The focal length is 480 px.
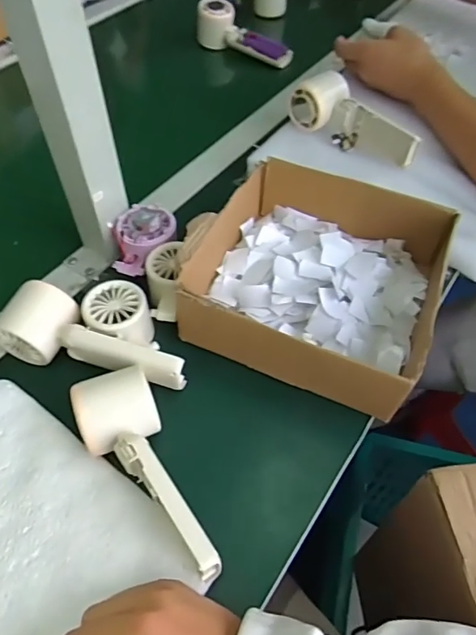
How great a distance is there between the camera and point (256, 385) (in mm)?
427

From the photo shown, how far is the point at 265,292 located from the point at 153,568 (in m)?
0.235

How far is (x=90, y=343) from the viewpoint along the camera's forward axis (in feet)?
1.293

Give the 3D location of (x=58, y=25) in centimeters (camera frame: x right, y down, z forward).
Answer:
(-12.3, -20.1, 33.0)

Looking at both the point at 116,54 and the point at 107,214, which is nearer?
the point at 107,214

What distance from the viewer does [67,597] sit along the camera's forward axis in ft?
1.017

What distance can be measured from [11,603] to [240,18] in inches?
36.26

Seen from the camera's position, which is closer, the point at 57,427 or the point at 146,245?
the point at 57,427

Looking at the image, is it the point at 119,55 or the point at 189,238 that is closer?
the point at 189,238

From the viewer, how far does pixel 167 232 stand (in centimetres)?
46.0

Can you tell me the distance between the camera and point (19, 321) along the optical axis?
397 millimetres

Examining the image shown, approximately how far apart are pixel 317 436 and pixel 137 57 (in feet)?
2.911

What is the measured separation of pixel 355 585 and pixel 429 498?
31.5cm

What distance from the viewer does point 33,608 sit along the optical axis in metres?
0.305

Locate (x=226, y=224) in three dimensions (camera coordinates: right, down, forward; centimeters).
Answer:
(-1.1, -8.9, 45.9)

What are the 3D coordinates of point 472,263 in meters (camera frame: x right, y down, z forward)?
(0.237, -0.054, 0.485)

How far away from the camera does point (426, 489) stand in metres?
0.385

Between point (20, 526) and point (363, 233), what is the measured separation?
398 mm

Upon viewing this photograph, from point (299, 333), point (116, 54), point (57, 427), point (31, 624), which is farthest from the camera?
point (116, 54)

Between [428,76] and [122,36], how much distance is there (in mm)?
631

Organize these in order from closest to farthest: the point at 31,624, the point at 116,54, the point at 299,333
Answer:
the point at 31,624, the point at 299,333, the point at 116,54

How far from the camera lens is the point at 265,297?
0.433 m

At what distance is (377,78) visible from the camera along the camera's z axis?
0.611 meters
